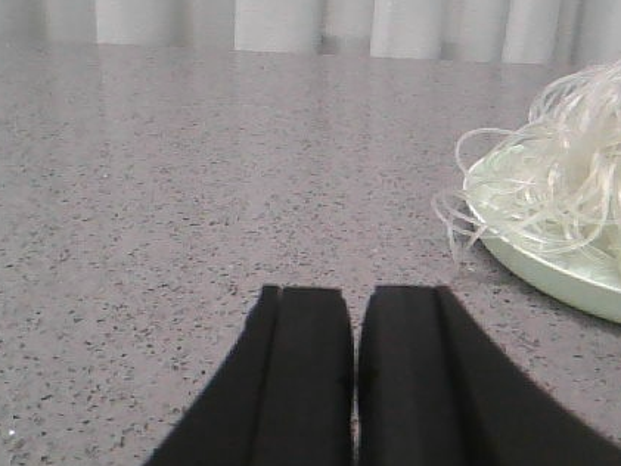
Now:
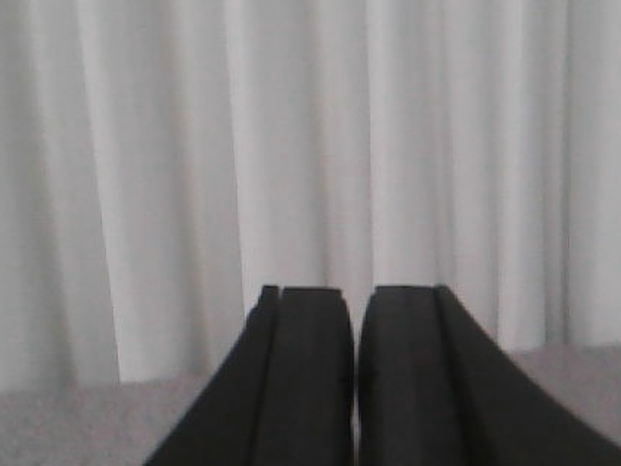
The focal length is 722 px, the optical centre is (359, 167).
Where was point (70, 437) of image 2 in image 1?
[39, 64]
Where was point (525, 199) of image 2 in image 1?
out of view
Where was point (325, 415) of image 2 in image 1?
on the gripper
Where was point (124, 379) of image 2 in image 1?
[102, 40]
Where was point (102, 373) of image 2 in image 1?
[77, 33]
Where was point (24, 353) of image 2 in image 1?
out of view
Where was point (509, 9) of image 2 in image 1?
out of view
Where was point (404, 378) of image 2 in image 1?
on the gripper
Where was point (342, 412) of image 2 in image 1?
on the gripper
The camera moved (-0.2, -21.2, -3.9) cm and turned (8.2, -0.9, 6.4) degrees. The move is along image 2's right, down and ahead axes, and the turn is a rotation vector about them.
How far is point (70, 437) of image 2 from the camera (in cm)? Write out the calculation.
Same point in image 1: (39, 64)
Lens distortion: small
Corrected for the turn = (39, 64) rotated by (-8.2, 0.9, -6.4) degrees = (51, 203)
Disparity in y = 203 - 437 = -234 px
Pixels from centre = 203 - 167 = 36 px
Depth = (focal length · move down - pixels from centre · move ahead) / disparity = (722 · (-21.2) - 36 · (-3.9)) / (-234) = (-15306.4 - (-140.4)) / (-234) = -15166 / (-234) = 64.8 cm
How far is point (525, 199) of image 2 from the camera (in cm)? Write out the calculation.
Same point in image 1: out of view, so can't triangulate
Depth ≈ 70.9 cm
